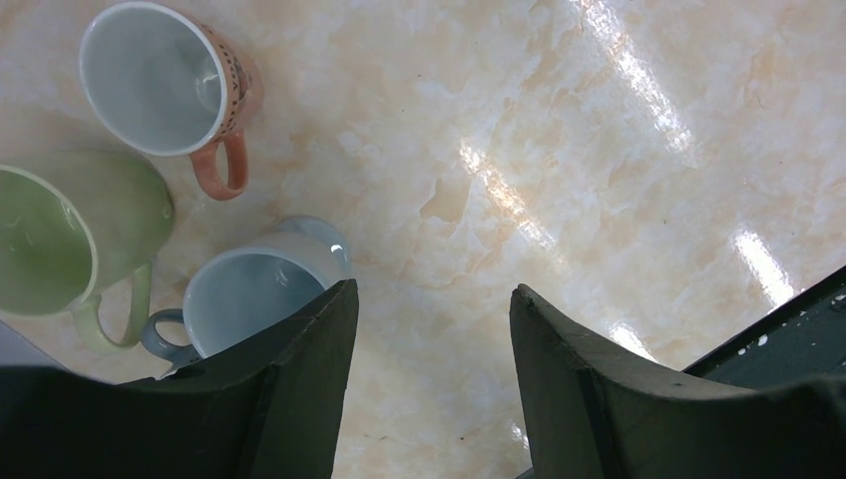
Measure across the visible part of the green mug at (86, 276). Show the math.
Physical size ≈ 11.5 cm
Edges: (86, 152), (86, 344)
Size in pixels = 344 − 152 = 192 px
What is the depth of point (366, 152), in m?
0.300
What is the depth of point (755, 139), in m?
0.302
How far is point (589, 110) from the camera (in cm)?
29.4
